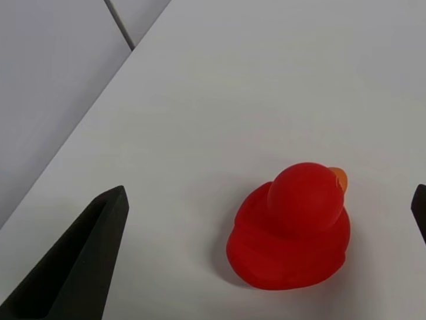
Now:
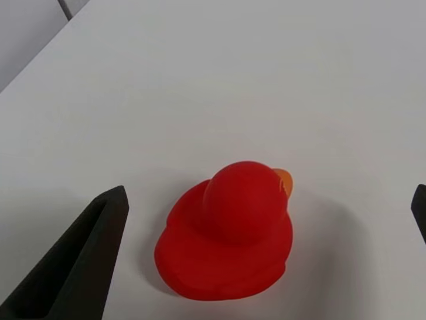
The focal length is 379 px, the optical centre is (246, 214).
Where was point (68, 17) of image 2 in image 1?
[131, 47]
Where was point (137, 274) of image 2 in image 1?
[209, 270]
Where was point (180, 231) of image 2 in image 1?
[247, 229]
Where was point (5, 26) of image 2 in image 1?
[82, 63]
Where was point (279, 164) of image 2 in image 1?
[335, 165]
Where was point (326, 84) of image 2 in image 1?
[373, 82]
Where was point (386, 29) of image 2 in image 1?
out of view
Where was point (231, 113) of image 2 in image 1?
[283, 119]
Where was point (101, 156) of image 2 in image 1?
[170, 168]
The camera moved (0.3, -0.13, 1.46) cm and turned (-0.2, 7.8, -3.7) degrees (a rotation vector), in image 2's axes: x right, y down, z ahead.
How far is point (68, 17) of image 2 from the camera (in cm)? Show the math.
Match in image 1: (131, 47)
Lens distortion: small
With the camera's turn undone = (131, 47) rotated by (0.2, -7.8, 3.7) degrees = (84, 28)
Shift in x = 84 - 68 = 16 px
Pixels from centre = 84 - 246 = -162 px
Depth = (focal length * move right - pixels from centre * move ahead) / shift = (379 * 0.3 - (-162) * 1.46) / 16 = (113.7 - (-236.52)) / 16 = 350.22 / 16 = 21.9 cm
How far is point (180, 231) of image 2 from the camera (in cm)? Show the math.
Match in image 1: (247, 229)
Lens distortion: small
With the camera's turn undone = (247, 229) rotated by (0.2, -7.8, 3.7) degrees = (194, 226)
Shift in x = 194 - 180 = 14 px
Pixels from centre = 194 - 246 = -52 px
Depth = (focal length * move right - pixels from centre * move ahead) / shift = (379 * 0.3 - (-52) * 1.46) / 14 = (113.7 - (-75.92)) / 14 = 189.62 / 14 = 13.5 cm
